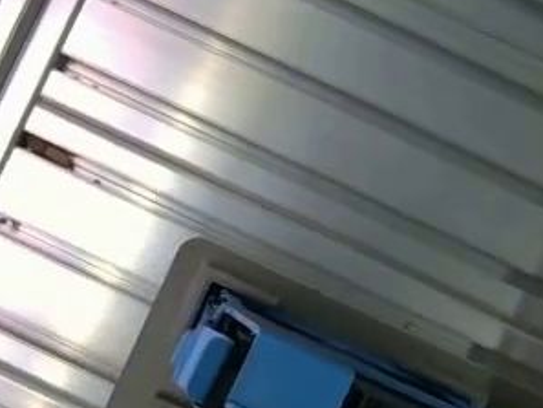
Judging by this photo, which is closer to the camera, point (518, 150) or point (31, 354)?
point (31, 354)

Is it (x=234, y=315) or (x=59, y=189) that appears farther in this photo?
(x=59, y=189)

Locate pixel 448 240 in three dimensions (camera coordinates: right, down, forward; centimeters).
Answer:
(8.3, 1.7, 34.6)

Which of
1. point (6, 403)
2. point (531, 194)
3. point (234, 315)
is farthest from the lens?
point (531, 194)

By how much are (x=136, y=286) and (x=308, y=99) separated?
0.12 metres

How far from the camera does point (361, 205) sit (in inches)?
13.60

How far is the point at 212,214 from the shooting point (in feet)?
1.11

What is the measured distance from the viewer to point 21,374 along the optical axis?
1.075ft

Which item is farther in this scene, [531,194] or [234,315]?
[531,194]

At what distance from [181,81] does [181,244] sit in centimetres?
7.7

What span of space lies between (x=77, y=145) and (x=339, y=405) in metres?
0.21

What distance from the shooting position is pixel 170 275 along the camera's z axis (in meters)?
0.33

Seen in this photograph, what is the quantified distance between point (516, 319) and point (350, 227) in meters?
0.09

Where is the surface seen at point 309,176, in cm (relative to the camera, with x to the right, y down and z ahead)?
(1.8, -1.3, 34.5)

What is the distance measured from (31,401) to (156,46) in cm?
17.5

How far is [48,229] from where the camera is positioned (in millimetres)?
333

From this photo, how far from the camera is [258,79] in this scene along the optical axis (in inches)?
13.56

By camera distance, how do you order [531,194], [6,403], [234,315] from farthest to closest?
[531,194]
[6,403]
[234,315]

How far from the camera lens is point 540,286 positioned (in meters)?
0.35

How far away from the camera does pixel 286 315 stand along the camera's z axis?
31.9 cm

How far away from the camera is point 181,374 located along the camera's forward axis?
17.7cm

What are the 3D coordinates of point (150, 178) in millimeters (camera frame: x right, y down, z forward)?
(-57, -12, 338)
